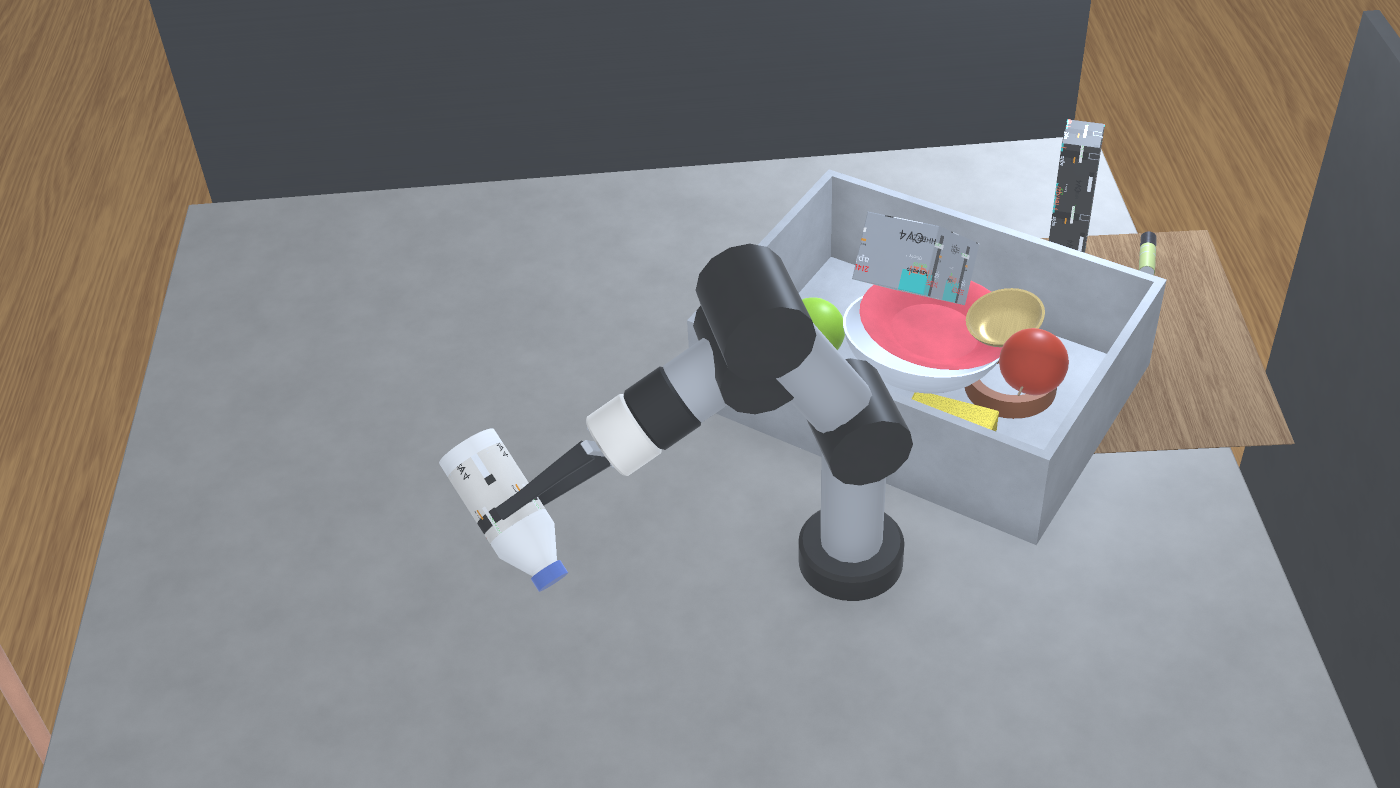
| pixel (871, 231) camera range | 1.6m |
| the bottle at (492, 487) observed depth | 1.4m |
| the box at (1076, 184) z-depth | 1.8m |
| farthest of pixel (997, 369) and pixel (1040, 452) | Pixel (997, 369) |
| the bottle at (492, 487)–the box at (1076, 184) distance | 0.8m |
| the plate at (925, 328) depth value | 1.7m |
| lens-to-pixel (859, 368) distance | 1.4m |
